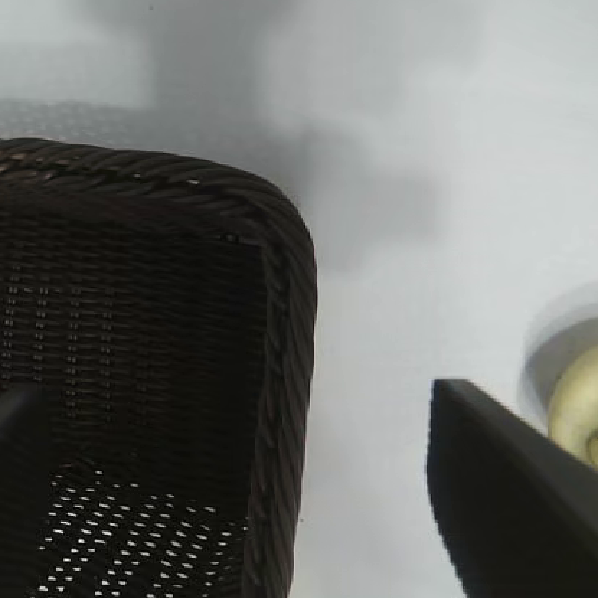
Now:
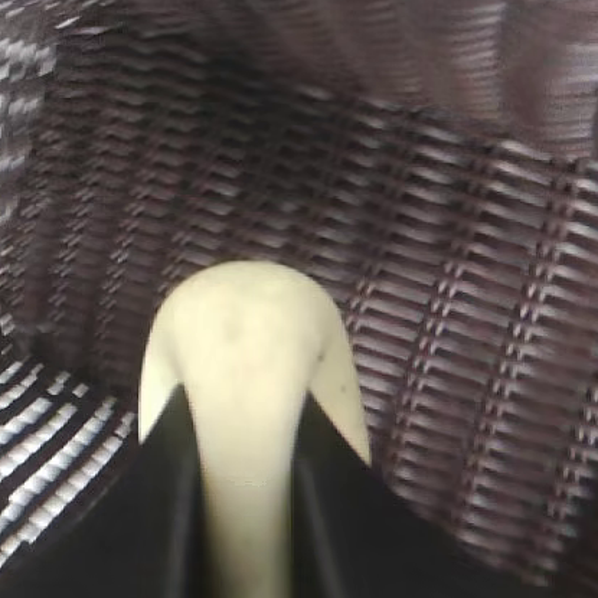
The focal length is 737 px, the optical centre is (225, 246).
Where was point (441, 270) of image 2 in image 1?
[147, 306]
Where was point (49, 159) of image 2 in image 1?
out of view
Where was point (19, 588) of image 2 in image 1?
on the gripper
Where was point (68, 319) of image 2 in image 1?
out of view
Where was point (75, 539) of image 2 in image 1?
on the gripper
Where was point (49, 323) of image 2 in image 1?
out of view
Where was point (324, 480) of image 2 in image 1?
on the gripper
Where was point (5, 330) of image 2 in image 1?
out of view
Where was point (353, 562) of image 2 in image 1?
on the gripper
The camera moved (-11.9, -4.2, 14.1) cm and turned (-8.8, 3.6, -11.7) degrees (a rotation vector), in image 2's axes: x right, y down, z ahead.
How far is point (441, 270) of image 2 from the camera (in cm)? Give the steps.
Match in image 1: (147, 306)
Lens distortion: small
Corrected for the turn = (147, 306) rotated by (8.8, -3.6, 11.7) degrees = (101, 171)
Parallax in x = 101 - 441 = -340 px
Pixels from centre = 101 - 225 = -124 px
Depth = (focal length * move right - pixels from centre * move ahead) / parallax = (737 * (-11.9) - (-124) * 14.1) / (-340) = (-8770.3 - (-1748.4)) / (-340) = -7021.9 / (-340) = 20.7 cm
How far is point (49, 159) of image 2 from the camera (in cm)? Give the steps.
Match in image 1: out of view, so can't triangulate
Depth ≈ 24.7 cm
